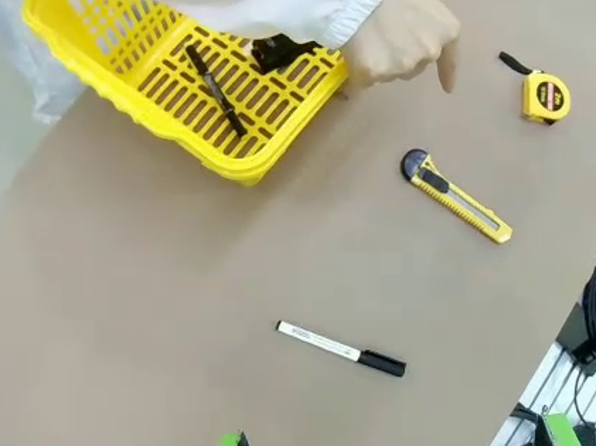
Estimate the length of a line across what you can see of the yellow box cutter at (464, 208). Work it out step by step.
Physical size ~ 14.3 cm
Edge pixels: (405, 155), (503, 243)
Size in pixels = sqrt((503 - 405)**2 + (243 - 155)**2) = 132 px
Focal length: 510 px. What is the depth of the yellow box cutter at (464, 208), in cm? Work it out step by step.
Depth = focal length * physical size / size in pixels = 510 * 14.3 / 132 = 55.2 cm
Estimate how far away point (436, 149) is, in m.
0.551
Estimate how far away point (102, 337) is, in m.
0.478
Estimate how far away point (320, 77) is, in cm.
53.0
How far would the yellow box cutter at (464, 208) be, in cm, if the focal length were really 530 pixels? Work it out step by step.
Depth = focal length * physical size / size in pixels = 530 * 14.3 / 132 = 57.4 cm
